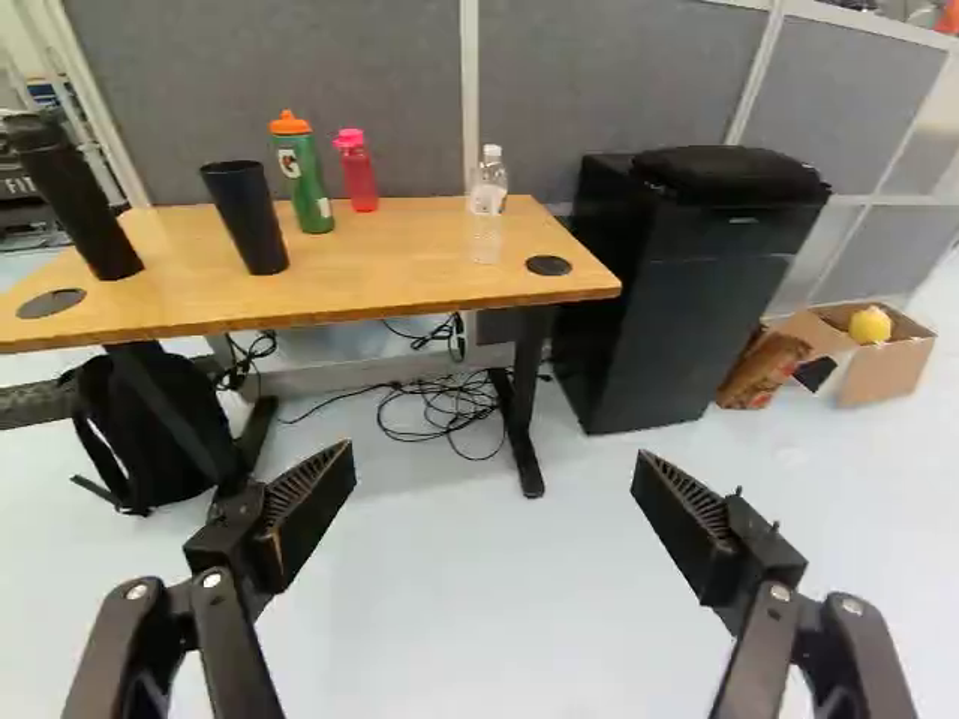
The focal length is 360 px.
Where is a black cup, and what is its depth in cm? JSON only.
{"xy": [237, 187], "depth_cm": 54.4}
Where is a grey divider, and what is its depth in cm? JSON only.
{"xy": [195, 75], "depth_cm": 78.9}
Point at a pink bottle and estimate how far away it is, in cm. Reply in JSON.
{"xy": [357, 168], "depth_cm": 85.5}
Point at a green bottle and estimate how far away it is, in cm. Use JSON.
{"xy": [291, 131], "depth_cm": 67.4}
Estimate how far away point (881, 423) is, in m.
1.380
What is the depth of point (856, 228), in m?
1.541
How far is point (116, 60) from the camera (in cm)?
73.5
